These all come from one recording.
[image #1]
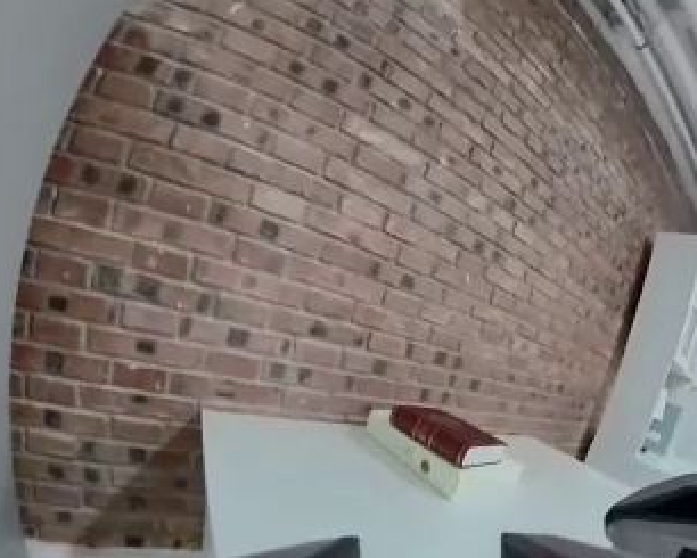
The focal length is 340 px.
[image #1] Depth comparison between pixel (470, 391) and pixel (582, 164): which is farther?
pixel (582, 164)

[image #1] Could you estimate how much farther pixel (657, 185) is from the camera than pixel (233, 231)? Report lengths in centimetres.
76.2

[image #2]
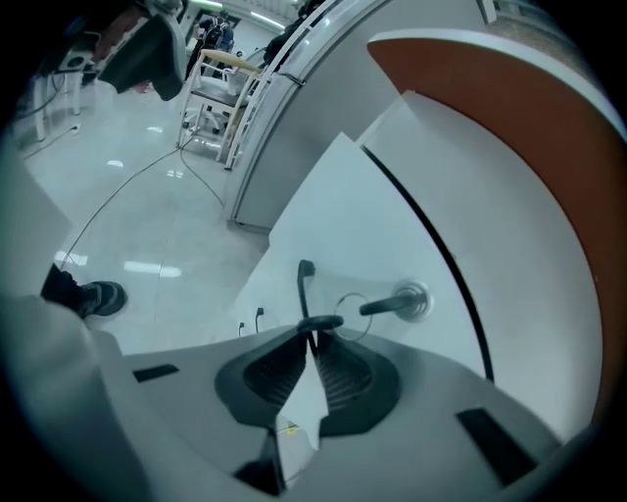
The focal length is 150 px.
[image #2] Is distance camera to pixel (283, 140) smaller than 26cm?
No

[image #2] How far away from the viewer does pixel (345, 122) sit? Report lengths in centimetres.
42.2

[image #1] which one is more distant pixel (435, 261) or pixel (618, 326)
pixel (618, 326)

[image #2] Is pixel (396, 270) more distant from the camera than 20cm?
No

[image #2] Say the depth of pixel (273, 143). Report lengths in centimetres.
44.5

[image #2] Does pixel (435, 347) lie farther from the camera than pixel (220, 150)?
No

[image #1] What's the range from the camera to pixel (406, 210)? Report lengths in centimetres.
89.3

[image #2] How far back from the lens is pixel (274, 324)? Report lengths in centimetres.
21.6

